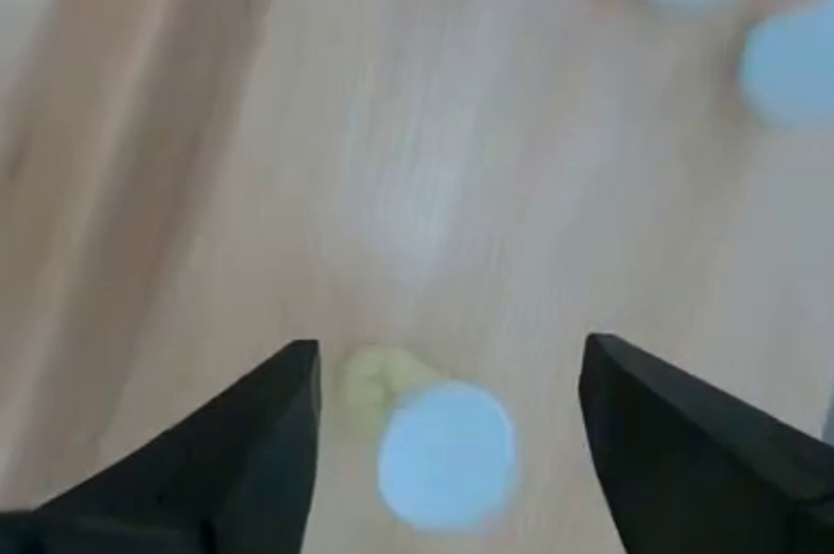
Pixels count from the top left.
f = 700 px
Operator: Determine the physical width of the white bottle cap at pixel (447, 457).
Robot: Somewhere near 0.024m.
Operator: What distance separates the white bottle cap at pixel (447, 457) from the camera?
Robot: The depth is 0.123m.
